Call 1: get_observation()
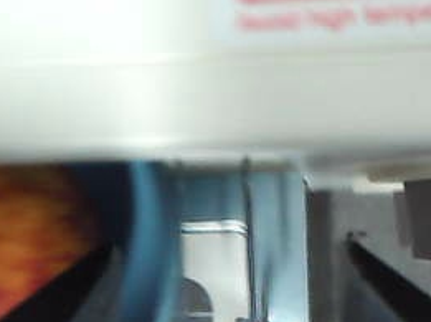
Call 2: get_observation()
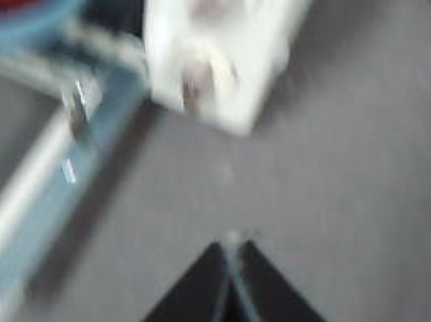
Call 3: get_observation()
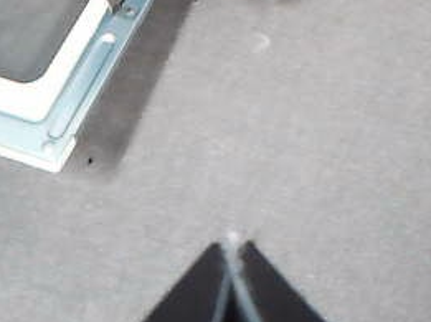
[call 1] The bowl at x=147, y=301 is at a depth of 17.4 cm.
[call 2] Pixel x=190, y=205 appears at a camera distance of 45.5 cm.
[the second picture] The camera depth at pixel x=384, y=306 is 43.9 cm.
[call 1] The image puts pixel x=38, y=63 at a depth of 9.6 cm.
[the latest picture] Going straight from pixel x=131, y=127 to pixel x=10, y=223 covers 8.7 cm.
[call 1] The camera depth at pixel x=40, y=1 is 9.5 cm.
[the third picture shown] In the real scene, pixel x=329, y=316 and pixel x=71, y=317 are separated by 13.3 cm, point to point.
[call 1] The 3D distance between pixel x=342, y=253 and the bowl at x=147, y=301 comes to 6.0 cm.
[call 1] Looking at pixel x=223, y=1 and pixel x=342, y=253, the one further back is pixel x=342, y=253.
